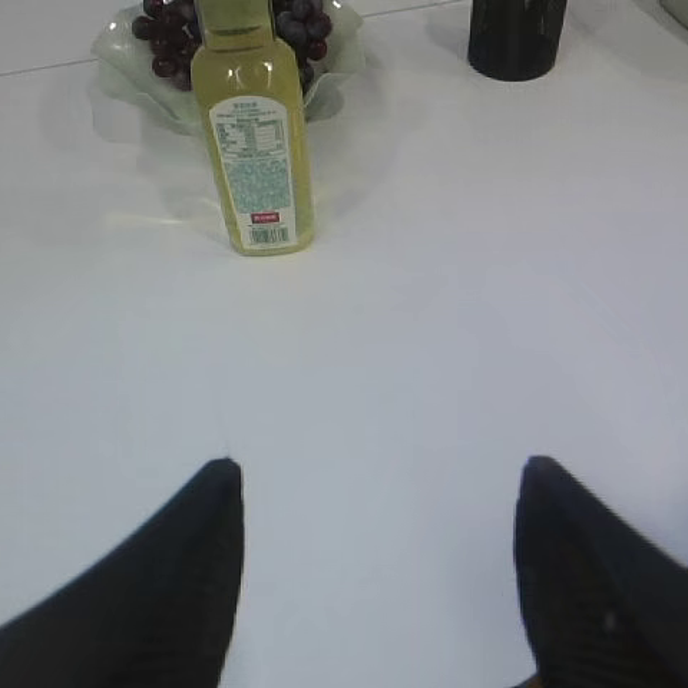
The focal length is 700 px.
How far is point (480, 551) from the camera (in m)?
0.36
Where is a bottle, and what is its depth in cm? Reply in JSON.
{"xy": [242, 70], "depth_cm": 39.0}
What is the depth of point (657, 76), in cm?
62.8
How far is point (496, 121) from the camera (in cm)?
59.0
